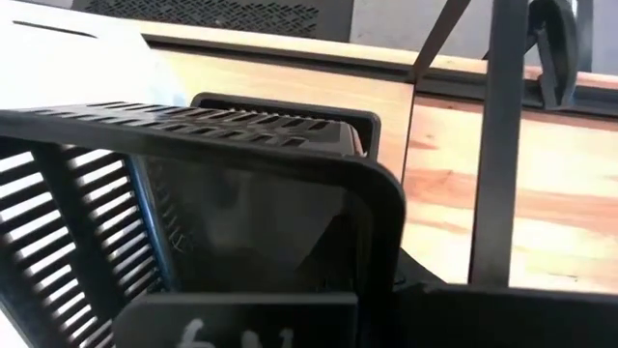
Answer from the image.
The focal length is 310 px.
Estimate depth: point (588, 324). Report lengths in cm.
Answer:
3.6 cm.
What's the spatial distance between point (496, 189) and point (540, 74), in cm?
Answer:
24.8 cm.
Say the depth of point (591, 155). Report lengths in cm.
Answer:
26.4 cm.
In three-dimensional space, how far apart are point (97, 174) and point (591, 155), in cm?
Answer:
36.4 cm.
Depth reading at point (422, 105), in cm?
Answer:
28.5 cm.
Compute the depth of point (97, 174) in camera coordinates. Report lengths in cm.
Answer:
16.0 cm.
Need to know how much deeper point (540, 74) is than point (496, 189). Report lengths in cm.
Answer:
17.9 cm.
